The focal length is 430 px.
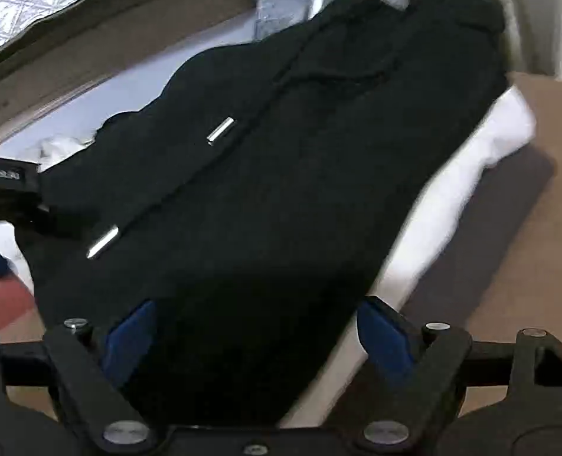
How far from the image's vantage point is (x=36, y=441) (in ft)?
0.167

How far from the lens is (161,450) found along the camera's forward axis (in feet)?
0.181

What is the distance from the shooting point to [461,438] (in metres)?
0.056

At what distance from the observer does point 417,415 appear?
0.209 ft

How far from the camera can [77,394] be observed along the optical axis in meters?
0.067

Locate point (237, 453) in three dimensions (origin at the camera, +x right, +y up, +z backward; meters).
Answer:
(-0.006, -0.031, -0.056)

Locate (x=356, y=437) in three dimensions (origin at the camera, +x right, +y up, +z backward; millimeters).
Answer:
(11, -30, -59)

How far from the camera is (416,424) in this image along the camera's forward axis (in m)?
0.061

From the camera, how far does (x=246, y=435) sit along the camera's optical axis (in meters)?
0.060

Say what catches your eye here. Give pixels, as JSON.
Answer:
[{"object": "white cloth", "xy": [490, 133]}]

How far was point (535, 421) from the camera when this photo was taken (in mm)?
57
